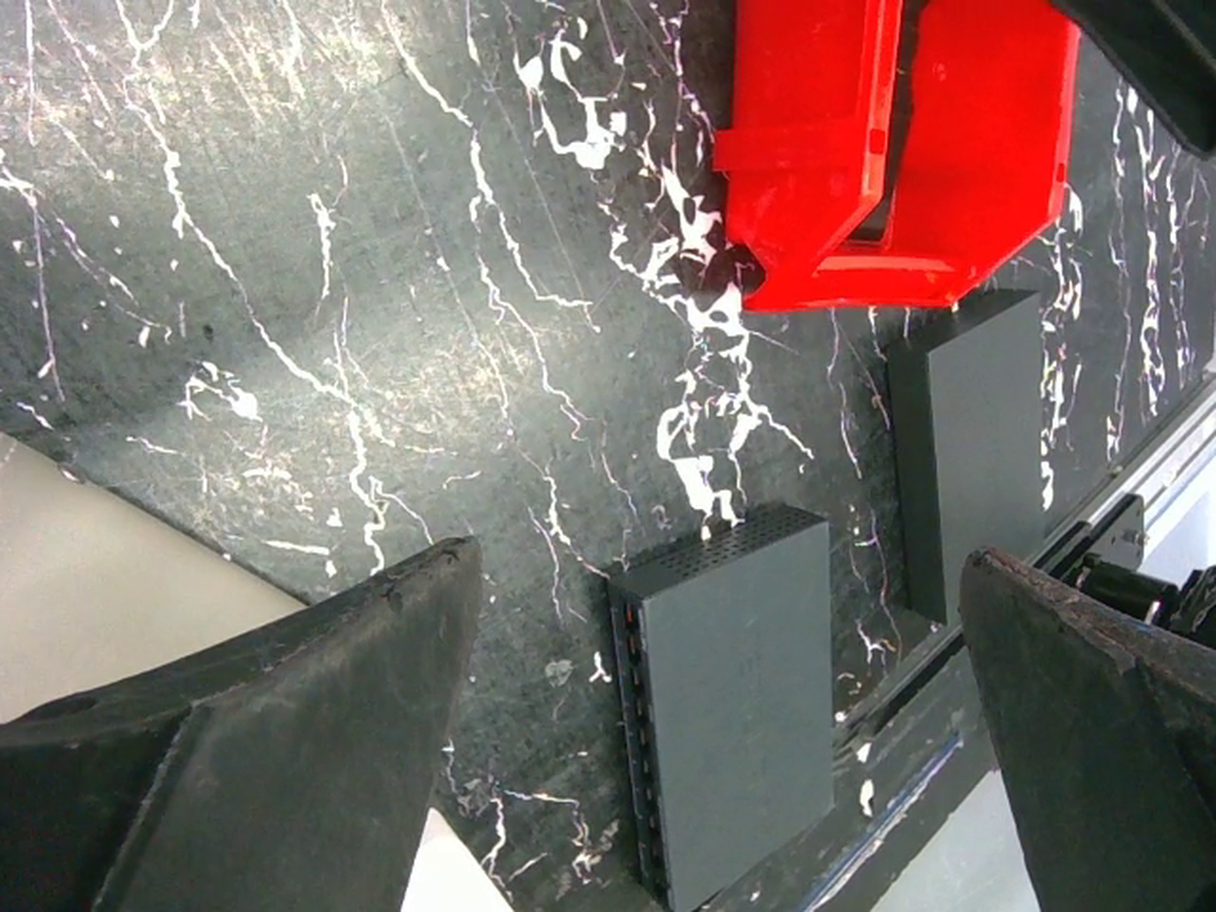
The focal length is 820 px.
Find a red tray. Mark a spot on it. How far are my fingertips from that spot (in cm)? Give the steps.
Where the fingertips would meet: at (716, 561), depth ≈ 14.9 cm
Red tray: at (802, 147), depth ≈ 27.2 cm
Ahead = object depth - fingertip depth = 27.2 - 14.9 = 12.3 cm
Right of the fingertips ≈ 2.7 cm
Down from the fingertips ≈ -12.3 cm
Straight-line distance = √(ahead² + right² + down²) = √(12.3² + 2.7² + (-12.3)²) = 17.6 cm
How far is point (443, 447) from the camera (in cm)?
26.3
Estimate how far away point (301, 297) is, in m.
0.226
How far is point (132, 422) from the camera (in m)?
0.206
